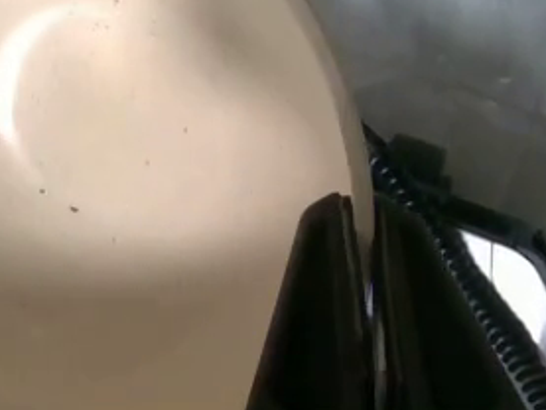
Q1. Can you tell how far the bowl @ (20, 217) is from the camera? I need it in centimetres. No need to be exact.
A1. The estimated depth of the bowl @ (20, 217) from the camera is 18 cm.

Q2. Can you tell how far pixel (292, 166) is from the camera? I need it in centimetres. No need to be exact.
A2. The estimated depth of pixel (292, 166) from the camera is 14 cm.

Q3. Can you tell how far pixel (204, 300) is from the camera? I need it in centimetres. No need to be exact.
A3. The estimated depth of pixel (204, 300) from the camera is 16 cm.

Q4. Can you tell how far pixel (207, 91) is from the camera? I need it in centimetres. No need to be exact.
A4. The estimated depth of pixel (207, 91) from the camera is 16 cm.

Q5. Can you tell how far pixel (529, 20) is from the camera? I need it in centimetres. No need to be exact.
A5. The estimated depth of pixel (529, 20) from the camera is 60 cm.

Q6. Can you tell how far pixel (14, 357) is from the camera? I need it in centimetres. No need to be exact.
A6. The estimated depth of pixel (14, 357) from the camera is 17 cm.

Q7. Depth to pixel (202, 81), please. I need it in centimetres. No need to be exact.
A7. The range from the camera to pixel (202, 81) is 15 cm.

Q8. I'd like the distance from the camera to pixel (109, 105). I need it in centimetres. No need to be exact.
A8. From the lens, pixel (109, 105) is about 17 cm away.

